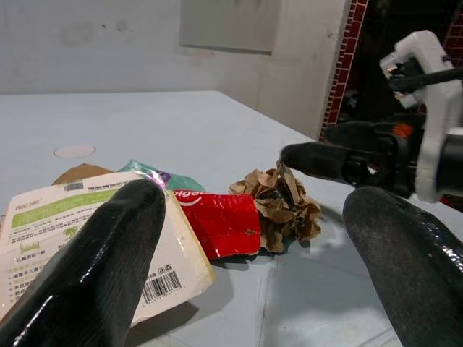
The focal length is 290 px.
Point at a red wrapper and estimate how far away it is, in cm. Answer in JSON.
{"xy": [220, 224], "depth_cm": 23.3}
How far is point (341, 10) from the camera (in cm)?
96.6
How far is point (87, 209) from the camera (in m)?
0.204
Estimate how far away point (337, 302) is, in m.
0.200
